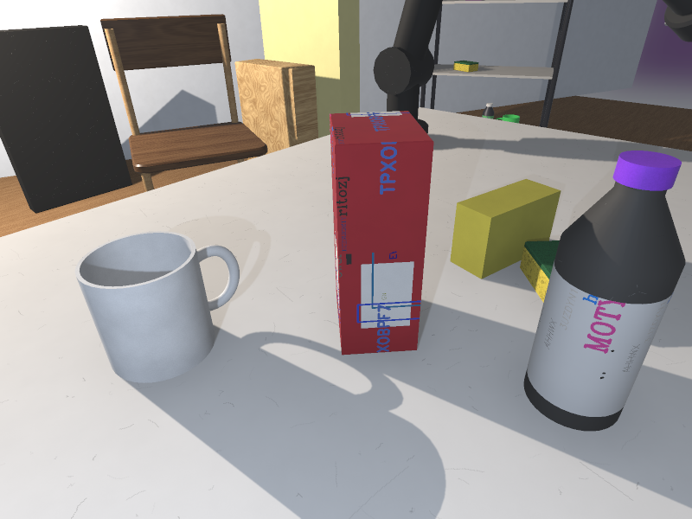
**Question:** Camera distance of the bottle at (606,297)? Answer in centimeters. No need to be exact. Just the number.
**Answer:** 26

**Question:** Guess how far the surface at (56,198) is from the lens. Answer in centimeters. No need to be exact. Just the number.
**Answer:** 226

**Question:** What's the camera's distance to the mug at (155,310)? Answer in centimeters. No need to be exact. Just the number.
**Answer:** 34

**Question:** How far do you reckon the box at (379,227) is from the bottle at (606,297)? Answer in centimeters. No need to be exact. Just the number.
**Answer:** 15

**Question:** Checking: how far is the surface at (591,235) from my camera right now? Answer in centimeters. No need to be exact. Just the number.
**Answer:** 27

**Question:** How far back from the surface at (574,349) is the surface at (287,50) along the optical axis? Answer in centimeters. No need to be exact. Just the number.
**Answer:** 182

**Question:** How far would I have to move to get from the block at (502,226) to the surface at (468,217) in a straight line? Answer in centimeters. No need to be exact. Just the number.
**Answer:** 4

